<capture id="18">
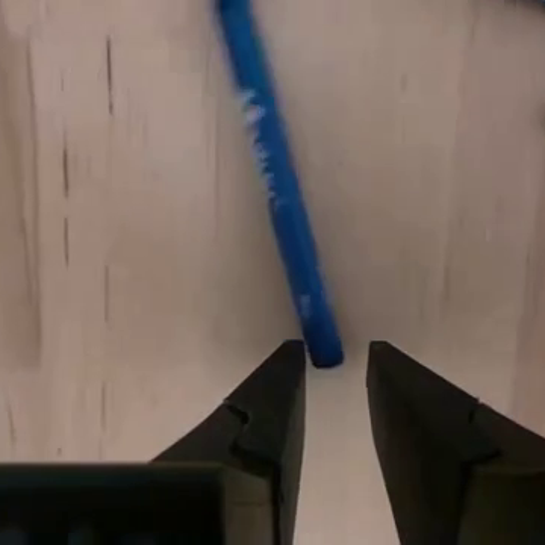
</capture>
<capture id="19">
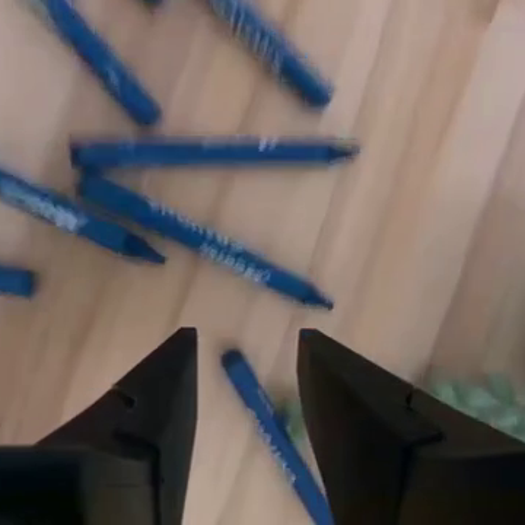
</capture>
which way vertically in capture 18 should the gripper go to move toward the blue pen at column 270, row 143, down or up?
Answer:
up
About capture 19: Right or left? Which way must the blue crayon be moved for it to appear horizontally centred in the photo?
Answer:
right
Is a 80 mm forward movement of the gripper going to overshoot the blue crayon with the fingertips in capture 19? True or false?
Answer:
true
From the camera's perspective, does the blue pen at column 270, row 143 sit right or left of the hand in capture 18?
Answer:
left
